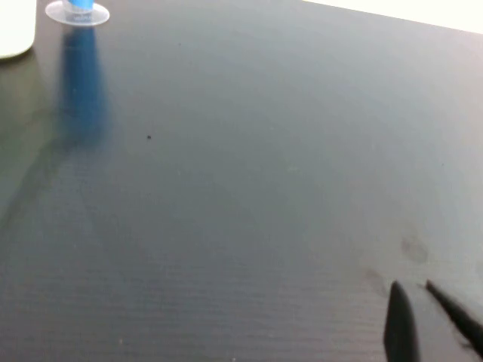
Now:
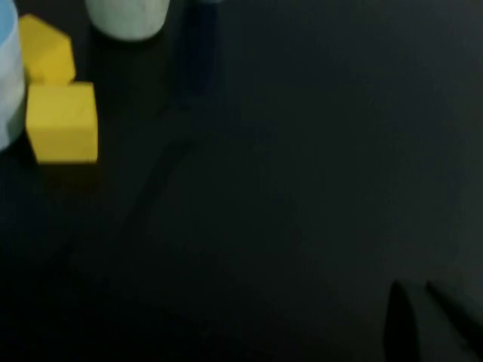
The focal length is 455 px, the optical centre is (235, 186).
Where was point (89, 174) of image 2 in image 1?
out of view
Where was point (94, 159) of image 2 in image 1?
out of view
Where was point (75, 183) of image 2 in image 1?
out of view
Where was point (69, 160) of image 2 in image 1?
out of view
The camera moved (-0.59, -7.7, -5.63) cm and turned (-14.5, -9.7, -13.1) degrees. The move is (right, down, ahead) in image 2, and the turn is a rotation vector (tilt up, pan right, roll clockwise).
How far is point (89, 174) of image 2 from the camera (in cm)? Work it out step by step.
Same point in image 1: out of view, so can't triangulate
Estimated depth ≈ 29.1 cm
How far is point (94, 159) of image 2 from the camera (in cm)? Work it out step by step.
Same point in image 1: out of view, so can't triangulate
Estimated depth ≈ 29.6 cm
